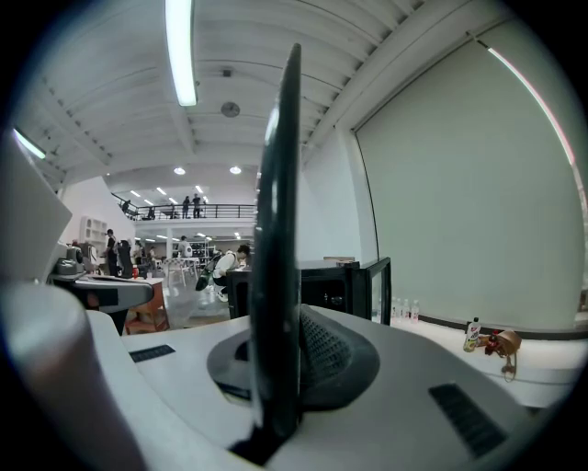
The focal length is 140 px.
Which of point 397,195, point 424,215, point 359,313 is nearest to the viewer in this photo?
point 359,313

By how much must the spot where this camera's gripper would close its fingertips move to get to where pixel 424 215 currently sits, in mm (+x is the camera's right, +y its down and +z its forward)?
(1122, -231, 830)

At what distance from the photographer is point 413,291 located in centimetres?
100.1

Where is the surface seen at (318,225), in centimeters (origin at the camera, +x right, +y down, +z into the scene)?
(37.1, -17.1, 224.6)

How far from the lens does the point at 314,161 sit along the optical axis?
231.9 cm

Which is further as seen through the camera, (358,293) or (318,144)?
(318,144)

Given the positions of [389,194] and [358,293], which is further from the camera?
[389,194]

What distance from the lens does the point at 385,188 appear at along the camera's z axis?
1.31 m

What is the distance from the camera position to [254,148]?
7.631 ft

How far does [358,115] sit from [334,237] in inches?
66.75

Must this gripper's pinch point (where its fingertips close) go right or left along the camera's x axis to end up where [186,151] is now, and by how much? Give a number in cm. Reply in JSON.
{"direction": "left", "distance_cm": 189.0}

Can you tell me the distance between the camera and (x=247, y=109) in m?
1.51

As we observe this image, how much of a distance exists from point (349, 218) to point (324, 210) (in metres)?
0.57

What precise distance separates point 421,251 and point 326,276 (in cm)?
116.7

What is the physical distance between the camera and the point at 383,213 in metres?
1.35

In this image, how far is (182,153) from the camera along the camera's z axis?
6.114ft

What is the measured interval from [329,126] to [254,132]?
1.23 m

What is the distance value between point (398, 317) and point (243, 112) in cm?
321.0

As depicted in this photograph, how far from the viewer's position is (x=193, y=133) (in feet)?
5.53

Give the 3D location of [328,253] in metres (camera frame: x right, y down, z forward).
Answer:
(0.473, 0.248, 1.965)

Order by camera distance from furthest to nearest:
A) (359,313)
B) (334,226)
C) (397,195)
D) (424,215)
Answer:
(334,226)
(397,195)
(424,215)
(359,313)

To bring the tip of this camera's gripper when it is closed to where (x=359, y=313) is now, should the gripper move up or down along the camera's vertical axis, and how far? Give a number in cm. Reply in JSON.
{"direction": "down", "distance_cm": 15.1}

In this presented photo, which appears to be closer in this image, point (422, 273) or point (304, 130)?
point (422, 273)

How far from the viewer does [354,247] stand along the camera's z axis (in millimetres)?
1485

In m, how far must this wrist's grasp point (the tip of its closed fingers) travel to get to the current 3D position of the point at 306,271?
0.30

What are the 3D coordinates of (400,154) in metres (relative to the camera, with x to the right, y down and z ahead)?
(1.052, -0.829, 1.083)

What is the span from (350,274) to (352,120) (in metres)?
2.12
